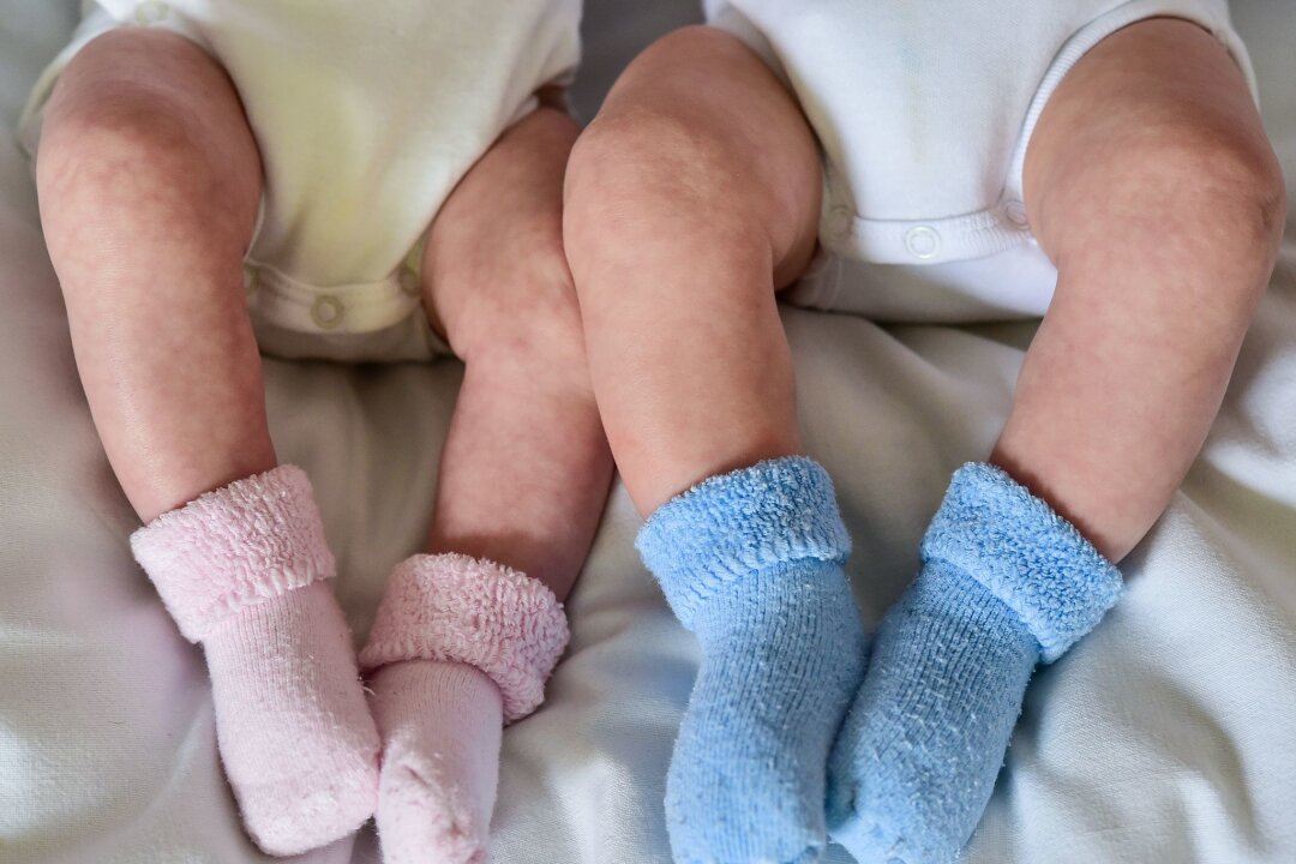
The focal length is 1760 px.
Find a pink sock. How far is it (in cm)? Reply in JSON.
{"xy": [271, 655], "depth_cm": 42.2}
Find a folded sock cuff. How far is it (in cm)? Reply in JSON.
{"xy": [742, 528], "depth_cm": 41.8}
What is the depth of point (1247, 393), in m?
0.476
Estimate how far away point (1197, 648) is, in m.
0.427
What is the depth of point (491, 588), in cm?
44.7
